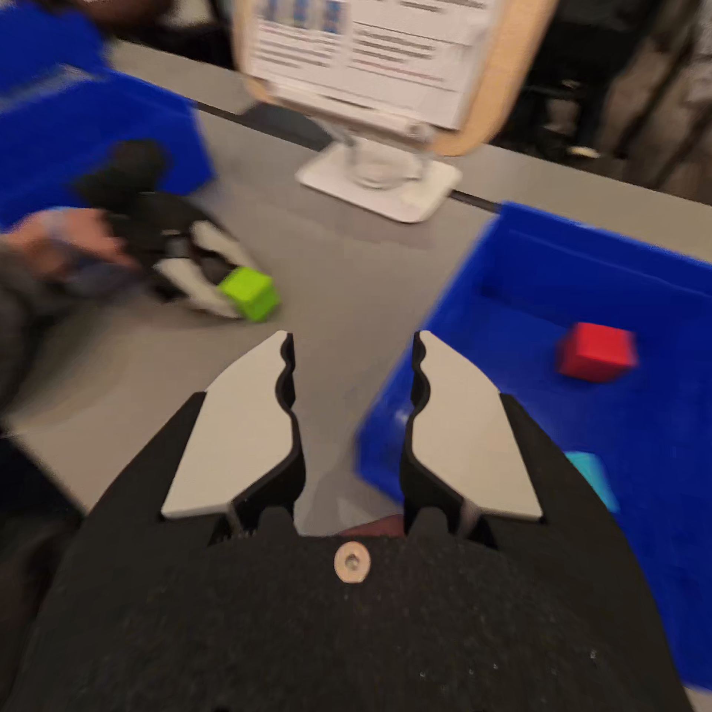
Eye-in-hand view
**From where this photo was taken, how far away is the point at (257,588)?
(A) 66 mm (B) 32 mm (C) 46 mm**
C

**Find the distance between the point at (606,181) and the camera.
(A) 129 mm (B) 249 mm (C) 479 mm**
C

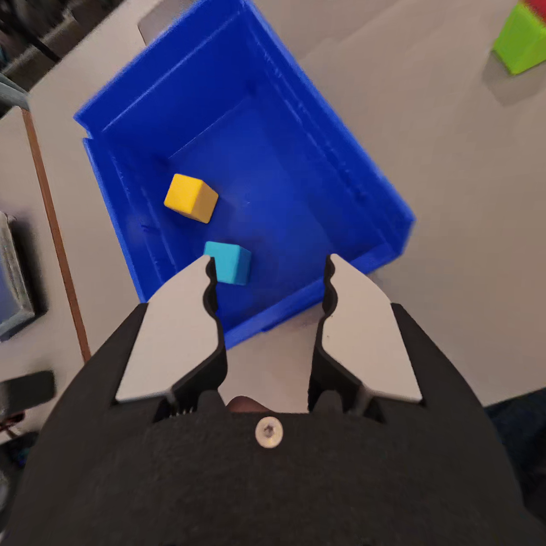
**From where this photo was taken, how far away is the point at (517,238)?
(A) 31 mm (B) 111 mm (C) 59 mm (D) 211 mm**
D

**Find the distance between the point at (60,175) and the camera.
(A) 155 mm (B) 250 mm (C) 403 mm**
C

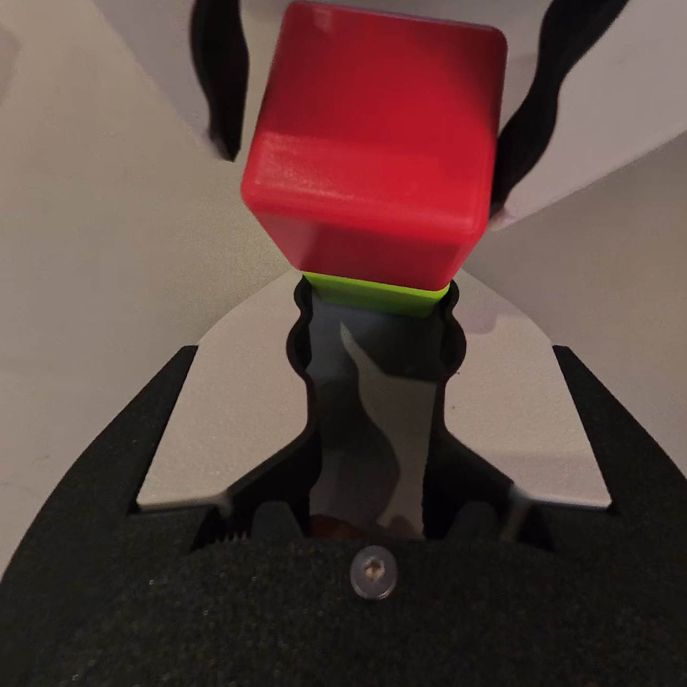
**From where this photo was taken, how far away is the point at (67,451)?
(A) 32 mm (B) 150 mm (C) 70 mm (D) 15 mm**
B

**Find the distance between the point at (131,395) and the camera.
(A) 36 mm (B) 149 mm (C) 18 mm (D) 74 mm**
B

